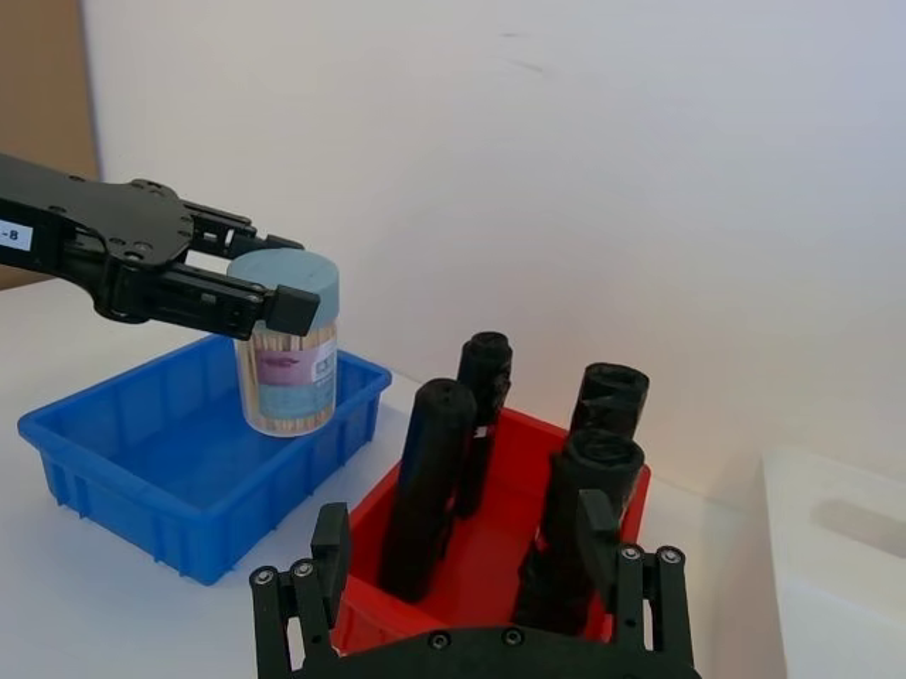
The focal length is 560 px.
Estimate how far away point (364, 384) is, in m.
0.541
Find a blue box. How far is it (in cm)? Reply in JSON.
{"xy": [152, 453], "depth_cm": 48.3}
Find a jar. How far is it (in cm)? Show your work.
Pixel: (288, 371)
Edges: (237, 343), (336, 343)
Span in pixels = 336 - 237 = 99 px
Physical span ≈ 4.5 cm
Depth = focal length × physical span / span in pixels = 560 × 4.5 / 99 = 25.5 cm
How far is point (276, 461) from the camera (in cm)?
39.6
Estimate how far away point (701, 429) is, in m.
0.536
